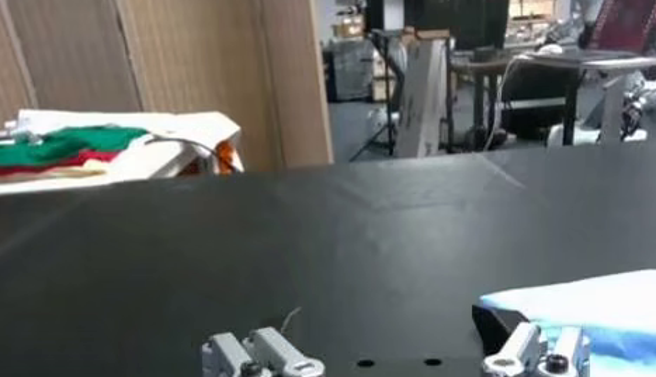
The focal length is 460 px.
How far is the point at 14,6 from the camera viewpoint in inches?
74.87

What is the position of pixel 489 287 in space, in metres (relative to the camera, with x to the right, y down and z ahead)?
(0.114, 0.070, 0.313)

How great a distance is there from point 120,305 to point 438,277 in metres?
0.24

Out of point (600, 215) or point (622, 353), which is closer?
point (622, 353)

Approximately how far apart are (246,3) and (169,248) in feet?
5.47

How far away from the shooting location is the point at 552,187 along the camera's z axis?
0.47m

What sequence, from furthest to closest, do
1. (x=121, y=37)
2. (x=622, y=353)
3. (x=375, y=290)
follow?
(x=121, y=37), (x=375, y=290), (x=622, y=353)

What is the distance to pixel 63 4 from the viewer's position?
1.77 m

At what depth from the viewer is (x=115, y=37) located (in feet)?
5.60

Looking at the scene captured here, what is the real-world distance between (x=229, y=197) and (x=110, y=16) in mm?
1434

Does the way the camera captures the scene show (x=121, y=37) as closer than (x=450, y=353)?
No

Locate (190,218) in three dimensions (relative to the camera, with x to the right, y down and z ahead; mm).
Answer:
(-143, 32, 502)

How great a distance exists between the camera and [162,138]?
930 mm

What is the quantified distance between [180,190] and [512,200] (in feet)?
1.30

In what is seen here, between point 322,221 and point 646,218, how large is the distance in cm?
29.7

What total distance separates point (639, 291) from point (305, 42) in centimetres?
142.6

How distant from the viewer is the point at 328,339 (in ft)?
0.93

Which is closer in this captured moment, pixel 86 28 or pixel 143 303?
pixel 143 303

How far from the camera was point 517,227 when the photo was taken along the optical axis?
0.39m

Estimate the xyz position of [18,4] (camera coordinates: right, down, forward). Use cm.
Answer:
(-116.1, -69.0, 188.6)

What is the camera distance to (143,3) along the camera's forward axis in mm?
1695

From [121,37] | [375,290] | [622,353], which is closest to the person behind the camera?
[622,353]

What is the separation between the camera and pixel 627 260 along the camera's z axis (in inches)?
12.67
